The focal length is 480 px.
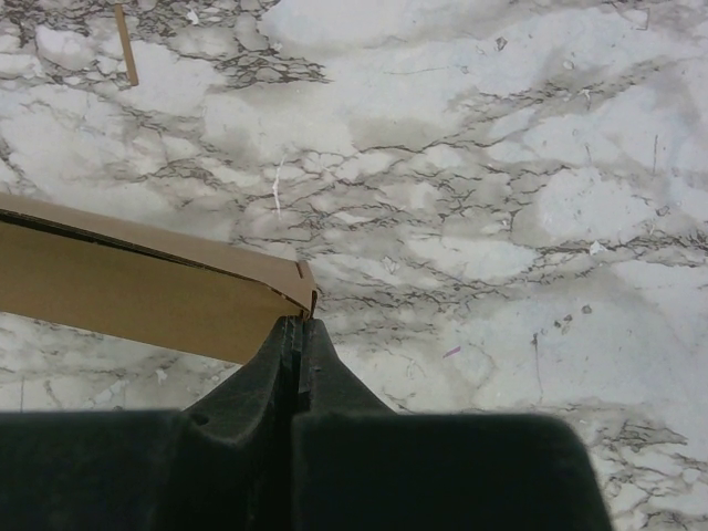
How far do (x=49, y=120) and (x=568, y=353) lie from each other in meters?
0.352

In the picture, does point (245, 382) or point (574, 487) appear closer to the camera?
point (574, 487)

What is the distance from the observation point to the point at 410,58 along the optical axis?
28.8 centimetres

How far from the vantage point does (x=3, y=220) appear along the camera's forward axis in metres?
0.173

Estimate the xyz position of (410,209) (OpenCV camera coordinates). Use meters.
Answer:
(0.034, -0.034, 0.293)

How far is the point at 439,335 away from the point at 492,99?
0.475 ft

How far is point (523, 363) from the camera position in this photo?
29.9 cm

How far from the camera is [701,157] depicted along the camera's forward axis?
0.962ft

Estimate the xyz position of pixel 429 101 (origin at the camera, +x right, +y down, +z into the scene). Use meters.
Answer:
(0.045, -0.098, 0.290)

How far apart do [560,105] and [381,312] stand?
162 mm

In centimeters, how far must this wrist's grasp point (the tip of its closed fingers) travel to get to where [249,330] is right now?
3.0

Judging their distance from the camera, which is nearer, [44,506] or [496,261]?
[44,506]

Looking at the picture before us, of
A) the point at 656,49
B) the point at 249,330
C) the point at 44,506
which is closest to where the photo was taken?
the point at 44,506

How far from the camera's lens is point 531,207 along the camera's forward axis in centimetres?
29.4

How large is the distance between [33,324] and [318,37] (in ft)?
0.837

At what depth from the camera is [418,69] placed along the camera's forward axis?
0.289 m

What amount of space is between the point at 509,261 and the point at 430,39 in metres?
0.140

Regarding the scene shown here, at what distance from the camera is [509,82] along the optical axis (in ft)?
0.950

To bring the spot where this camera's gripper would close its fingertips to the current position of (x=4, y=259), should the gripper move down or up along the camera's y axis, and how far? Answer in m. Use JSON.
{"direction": "up", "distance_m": 0.022}

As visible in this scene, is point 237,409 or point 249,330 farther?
point 249,330

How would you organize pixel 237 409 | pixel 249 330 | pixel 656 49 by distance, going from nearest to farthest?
pixel 237 409
pixel 249 330
pixel 656 49

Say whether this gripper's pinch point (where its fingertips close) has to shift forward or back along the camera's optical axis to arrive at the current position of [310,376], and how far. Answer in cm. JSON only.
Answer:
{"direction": "back", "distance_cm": 5.4}

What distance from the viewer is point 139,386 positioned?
29.8 cm

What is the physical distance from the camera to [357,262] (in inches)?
11.60

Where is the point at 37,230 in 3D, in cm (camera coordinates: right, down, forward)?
(-12.0, -1.3, 17.3)

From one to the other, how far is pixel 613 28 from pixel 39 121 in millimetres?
352

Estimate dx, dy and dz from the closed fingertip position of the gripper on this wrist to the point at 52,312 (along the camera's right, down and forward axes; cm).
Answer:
(-10.3, -0.1, 3.1)
